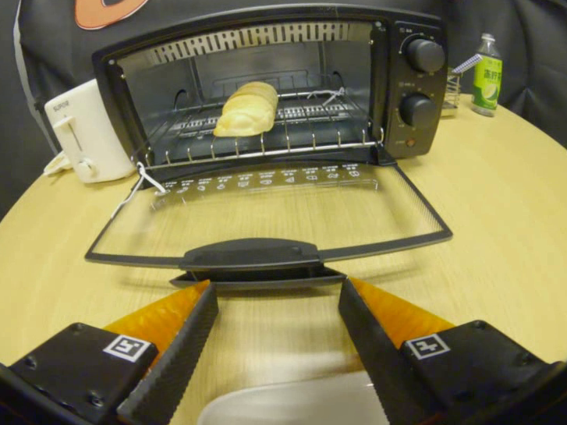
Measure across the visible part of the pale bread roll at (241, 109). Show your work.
Real span ≈ 4.6 cm
Endpoints: (221, 109), (277, 109)
Span in the image = 277 - 221 = 56 px
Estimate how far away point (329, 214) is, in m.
0.213
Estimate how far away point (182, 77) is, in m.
0.321
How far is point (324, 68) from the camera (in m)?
0.359
